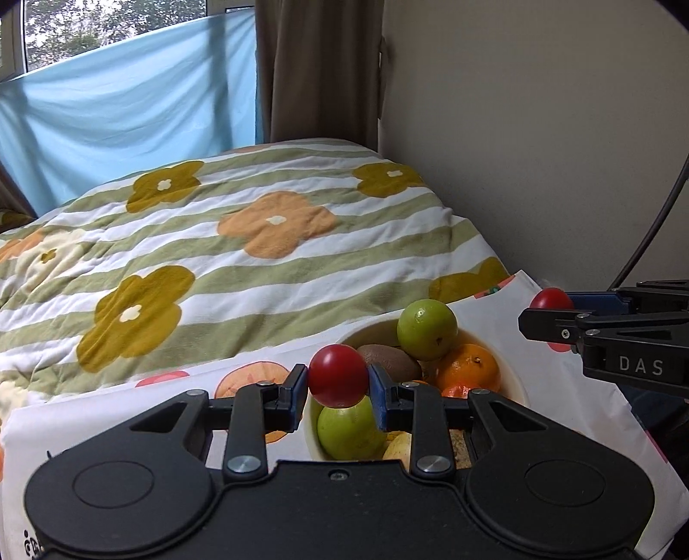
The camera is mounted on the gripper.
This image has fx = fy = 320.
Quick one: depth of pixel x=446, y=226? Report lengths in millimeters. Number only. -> 757
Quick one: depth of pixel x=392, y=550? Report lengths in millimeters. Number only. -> 40
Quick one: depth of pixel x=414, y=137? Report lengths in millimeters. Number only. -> 1111
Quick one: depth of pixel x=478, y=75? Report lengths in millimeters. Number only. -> 722
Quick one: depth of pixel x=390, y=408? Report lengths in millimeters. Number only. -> 104
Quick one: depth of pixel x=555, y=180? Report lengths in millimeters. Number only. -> 649
